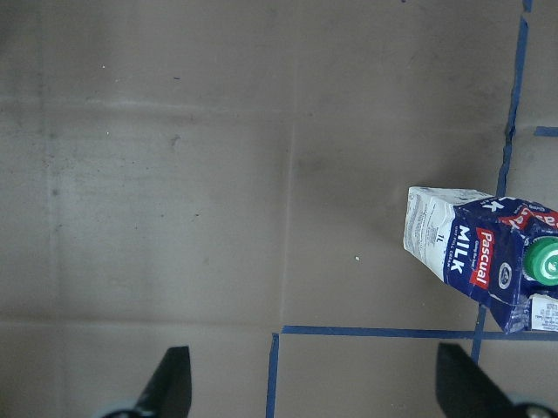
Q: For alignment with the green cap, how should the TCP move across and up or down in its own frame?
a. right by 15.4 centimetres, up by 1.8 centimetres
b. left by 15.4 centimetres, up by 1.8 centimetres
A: a.
